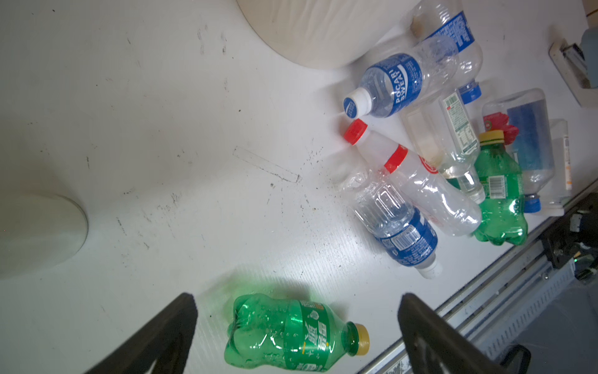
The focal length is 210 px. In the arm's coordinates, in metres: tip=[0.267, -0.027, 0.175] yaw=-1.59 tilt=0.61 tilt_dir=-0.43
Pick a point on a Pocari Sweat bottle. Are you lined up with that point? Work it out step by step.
Pocari Sweat bottle: pixel (395, 222)
Spot straight below the gripper: (261, 243)
Offset right in the picture ≈ 0.145 m
Offset up in the picture ≈ 0.024 m
Picture right, in the arm's axes = (cos(yaw), sin(yaw)) = (cos(-1.59), sin(-1.59)) = (-0.019, -1.000)
Picture up, in the arm's axes = (-sin(yaw), cos(yaw)) = (1.000, -0.019)
Move = offset right * picture right + offset up * picture up = 0.145 * (-0.019, -1.000) + 0.024 * (1.000, -0.019) = (0.021, -0.145) m
New position = tip + move = (0.267, -0.027) + (0.021, -0.145) = (0.288, -0.172) m
Length of the move = sqrt(0.021^2 + (-0.145)^2) = 0.147 m
Lined up (within 0.02 m)? 0.147 >= 0.02, so no
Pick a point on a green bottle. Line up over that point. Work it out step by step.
Green bottle: pixel (287, 334)
Spot straight below the gripper: (261, 243)
Offset right in the picture ≈ 0.020 m
Offset up in the picture ≈ -0.075 m
Picture right, in the arm's axes = (cos(yaw), sin(yaw)) = (cos(-1.59), sin(-1.59)) = (-0.019, -1.000)
Picture up, in the arm's axes = (-sin(yaw), cos(yaw)) = (1.000, -0.019)
Move = offset right * picture right + offset up * picture up = 0.020 * (-0.019, -1.000) + (-0.075) * (1.000, -0.019) = (-0.075, -0.019) m
New position = tip + move = (0.267, -0.027) + (-0.075, -0.019) = (0.192, -0.046) m
Length of the move = sqrt((-0.075)^2 + (-0.019)^2) = 0.077 m
Lined up before the move (within 0.02 m)? 0.077 >= 0.02, so no
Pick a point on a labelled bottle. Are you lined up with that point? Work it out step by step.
Labelled bottle: pixel (412, 74)
Spot straight below the gripper: (261, 243)
Offset right in the picture ≈ 0.163 m
Offset up in the picture ≈ 0.184 m
Picture right, in the arm's axes = (cos(yaw), sin(yaw)) = (cos(-1.59), sin(-1.59)) = (-0.019, -1.000)
Picture up, in the arm's axes = (-sin(yaw), cos(yaw)) = (1.000, -0.019)
Move = offset right * picture right + offset up * picture up = 0.163 * (-0.019, -1.000) + 0.184 * (1.000, -0.019) = (0.181, -0.166) m
New position = tip + move = (0.267, -0.027) + (0.181, -0.166) = (0.448, -0.193) m
Length of the move = sqrt(0.181^2 + (-0.166)^2) = 0.246 m
Lined up (within 0.02 m)? 0.246 >= 0.02, so no
